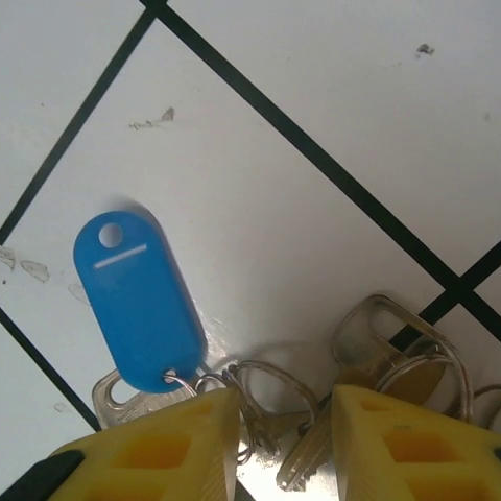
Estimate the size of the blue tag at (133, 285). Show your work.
Real span ≈ 4.8 cm
Opposite edges: (104, 214), (176, 388)
Apparent span = √((176 - 104)² + (388 - 214)²) = 188 px
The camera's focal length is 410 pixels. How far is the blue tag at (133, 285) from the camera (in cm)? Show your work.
Depth = focal length × real span / apparent span = 410 × 4.8 / 188 = 10.5 cm
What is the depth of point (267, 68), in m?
0.096
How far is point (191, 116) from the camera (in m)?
0.102
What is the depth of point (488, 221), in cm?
8.7
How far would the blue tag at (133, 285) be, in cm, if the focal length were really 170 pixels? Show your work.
Depth = focal length × real span / apparent span = 170 × 4.8 / 188 = 4.3 cm
